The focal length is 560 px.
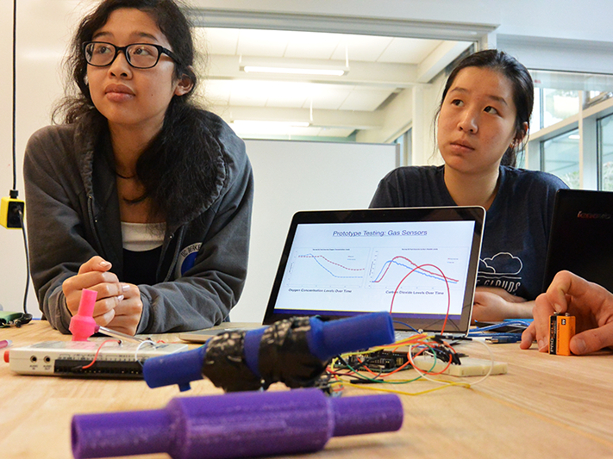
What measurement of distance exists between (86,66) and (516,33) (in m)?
2.99

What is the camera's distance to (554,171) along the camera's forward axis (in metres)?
3.83

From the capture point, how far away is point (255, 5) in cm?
331

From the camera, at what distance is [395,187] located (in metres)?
1.60

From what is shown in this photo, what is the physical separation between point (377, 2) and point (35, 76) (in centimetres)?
202

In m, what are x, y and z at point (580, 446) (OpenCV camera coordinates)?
(0.17, 0.14, 0.36)

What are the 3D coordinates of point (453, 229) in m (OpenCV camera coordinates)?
(0.25, 0.00, 0.97)

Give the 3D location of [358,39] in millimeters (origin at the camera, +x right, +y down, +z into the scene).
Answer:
(494, -1823, 5377)

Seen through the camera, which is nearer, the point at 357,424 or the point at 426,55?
the point at 357,424

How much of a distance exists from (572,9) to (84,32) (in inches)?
128

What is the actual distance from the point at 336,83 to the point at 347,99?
1041 mm

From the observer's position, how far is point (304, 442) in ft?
1.00

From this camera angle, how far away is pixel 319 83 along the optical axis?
6.19 metres

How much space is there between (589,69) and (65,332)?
3709 millimetres

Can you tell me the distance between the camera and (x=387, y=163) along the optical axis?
139 inches

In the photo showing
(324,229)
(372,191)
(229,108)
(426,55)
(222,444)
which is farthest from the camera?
(229,108)

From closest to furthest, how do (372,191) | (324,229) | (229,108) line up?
(324,229) → (372,191) → (229,108)

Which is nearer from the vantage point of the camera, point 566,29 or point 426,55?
point 566,29

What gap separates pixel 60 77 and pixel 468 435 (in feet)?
10.4

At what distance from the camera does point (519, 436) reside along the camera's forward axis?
38cm

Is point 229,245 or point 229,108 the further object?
point 229,108

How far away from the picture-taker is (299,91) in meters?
7.10

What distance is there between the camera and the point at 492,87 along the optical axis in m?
1.51
